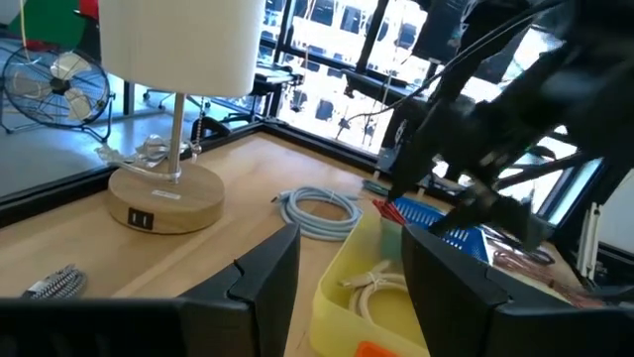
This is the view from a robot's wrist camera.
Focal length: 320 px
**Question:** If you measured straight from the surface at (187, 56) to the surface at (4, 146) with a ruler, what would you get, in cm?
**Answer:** 245.2 cm.

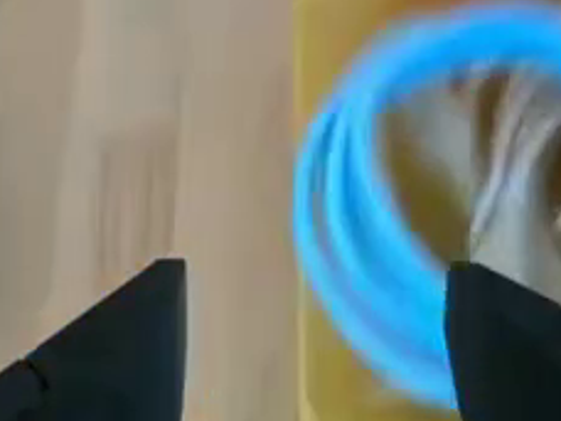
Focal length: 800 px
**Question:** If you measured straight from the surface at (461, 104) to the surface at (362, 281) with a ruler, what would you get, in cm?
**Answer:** 9.3 cm.

